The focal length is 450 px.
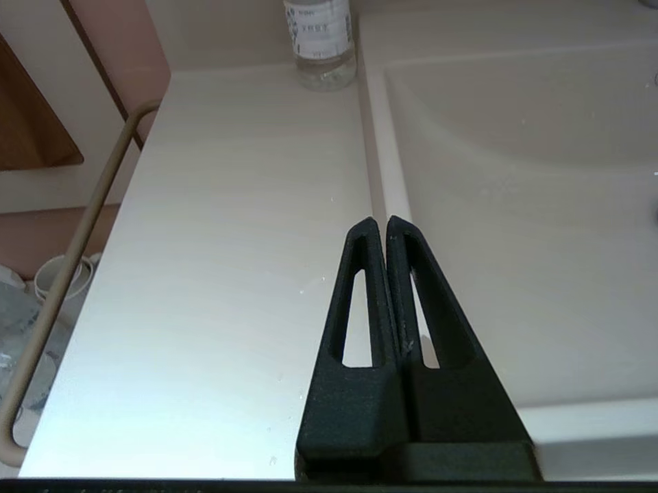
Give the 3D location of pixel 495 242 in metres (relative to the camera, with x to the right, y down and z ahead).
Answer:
(0.152, -0.003, 0.397)

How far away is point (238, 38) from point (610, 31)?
38.6 centimetres

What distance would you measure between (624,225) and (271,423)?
375 millimetres

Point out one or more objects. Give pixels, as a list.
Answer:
- clear bottle [320,40]

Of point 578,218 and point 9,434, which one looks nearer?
point 9,434

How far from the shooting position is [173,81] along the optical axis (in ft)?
1.754

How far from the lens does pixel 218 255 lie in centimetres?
34.5

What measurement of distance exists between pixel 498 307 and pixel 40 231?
80.6 centimetres

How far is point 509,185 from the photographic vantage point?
444 mm

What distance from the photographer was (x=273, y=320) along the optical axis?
302mm

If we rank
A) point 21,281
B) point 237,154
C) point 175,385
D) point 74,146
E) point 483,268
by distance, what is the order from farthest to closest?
point 21,281 > point 74,146 > point 237,154 > point 483,268 > point 175,385

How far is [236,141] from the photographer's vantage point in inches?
17.44

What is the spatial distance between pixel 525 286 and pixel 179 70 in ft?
1.513

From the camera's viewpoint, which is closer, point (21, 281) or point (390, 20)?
point (390, 20)

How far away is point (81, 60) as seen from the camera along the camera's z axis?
534 mm

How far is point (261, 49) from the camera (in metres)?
0.521

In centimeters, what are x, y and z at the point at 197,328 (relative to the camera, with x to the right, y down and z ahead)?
(-8.9, 5.6, 30.2)

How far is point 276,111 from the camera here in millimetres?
476
